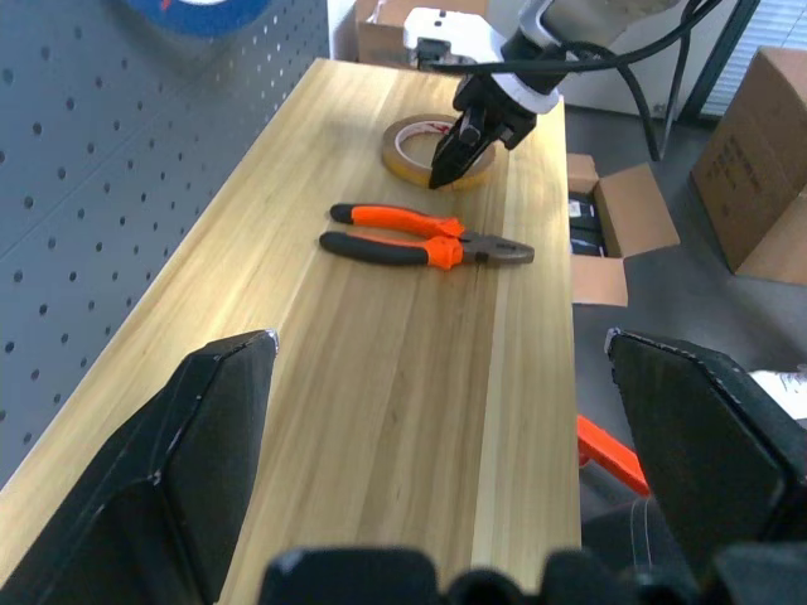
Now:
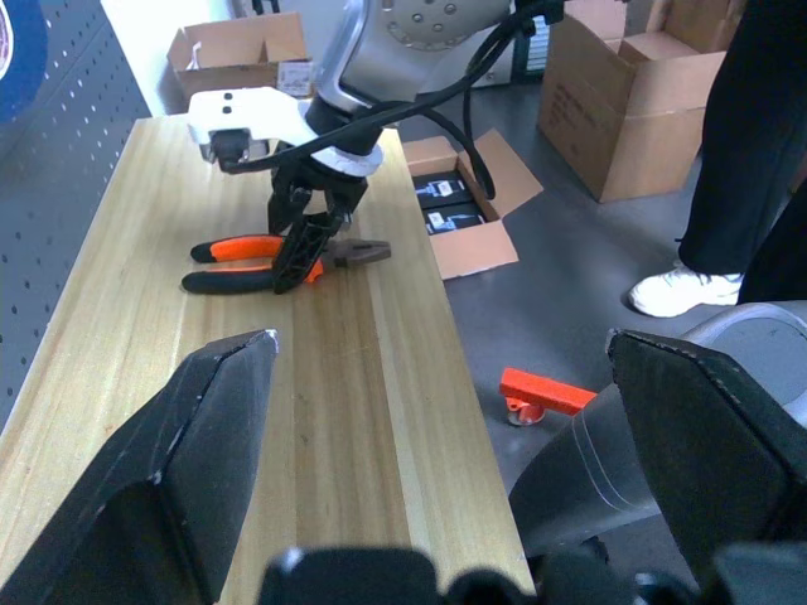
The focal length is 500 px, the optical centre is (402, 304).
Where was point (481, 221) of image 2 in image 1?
[600, 253]
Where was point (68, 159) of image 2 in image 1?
[254, 79]
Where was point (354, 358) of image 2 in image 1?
[464, 355]
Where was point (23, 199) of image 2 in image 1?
[209, 106]
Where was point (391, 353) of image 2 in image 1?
[501, 363]
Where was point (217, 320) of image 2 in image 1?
[342, 273]
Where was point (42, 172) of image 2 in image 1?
[230, 85]
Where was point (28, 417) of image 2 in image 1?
[156, 304]
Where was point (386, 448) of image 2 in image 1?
[471, 455]
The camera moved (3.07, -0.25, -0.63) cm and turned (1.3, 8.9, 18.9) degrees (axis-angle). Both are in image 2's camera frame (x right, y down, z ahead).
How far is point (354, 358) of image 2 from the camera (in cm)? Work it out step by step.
Match in image 1: (464, 355)
Lens distortion: small
With the camera's turn undone = (464, 355) rotated by (-1.3, -8.9, -18.9) degrees = (402, 356)
Shift in x = 402 - 354 = 48 px
Pixels from centre = 402 - 402 = 0 px
Depth = (focal length * move right - pixels from centre * move ahead) / shift = (500 * 3.07 - 0 * (-0.63)) / 48 = (1535 - 0) / 48 = 1535 / 48 = 32.0 cm
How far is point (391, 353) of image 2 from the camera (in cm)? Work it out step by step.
Match in image 1: (501, 363)
Lens distortion: small
With the camera's turn undone = (501, 363) rotated by (-1.3, -8.9, -18.9) degrees = (439, 351)
Shift in x = 439 - 391 = 48 px
Pixels from centre = 439 - 402 = 37 px
Depth = (focal length * move right - pixels from centre * move ahead) / shift = (500 * 3.07 - 37 * (-0.63)) / 48 = (1535 - (-23.31)) / 48 = 1558.31 / 48 = 32.5 cm
